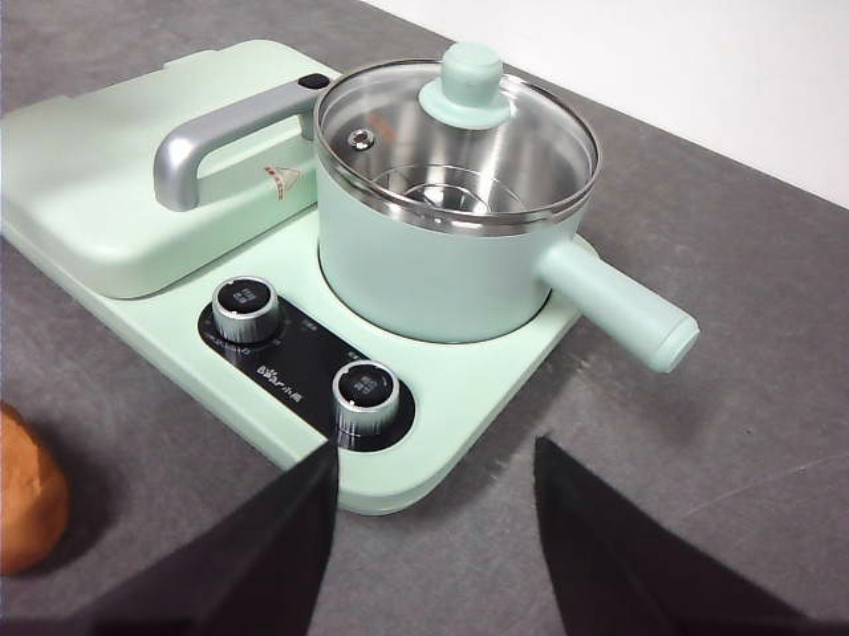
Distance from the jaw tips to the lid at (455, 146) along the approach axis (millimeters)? about 227 millimeters
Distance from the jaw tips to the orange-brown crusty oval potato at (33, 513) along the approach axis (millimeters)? about 111 millimeters
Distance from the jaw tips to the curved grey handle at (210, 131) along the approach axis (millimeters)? about 240 millimeters
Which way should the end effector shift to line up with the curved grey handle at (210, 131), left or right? left
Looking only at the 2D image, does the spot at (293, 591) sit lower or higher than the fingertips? lower
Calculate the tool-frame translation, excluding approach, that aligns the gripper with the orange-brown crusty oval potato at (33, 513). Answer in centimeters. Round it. left 18 centimeters and down 11 centimeters
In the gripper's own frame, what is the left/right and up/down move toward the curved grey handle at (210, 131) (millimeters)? left 124 millimeters and up 47 millimeters
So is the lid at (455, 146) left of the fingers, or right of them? right
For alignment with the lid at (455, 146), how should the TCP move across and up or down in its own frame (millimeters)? right 11 millimeters and up 41 millimeters
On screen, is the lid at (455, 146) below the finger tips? no
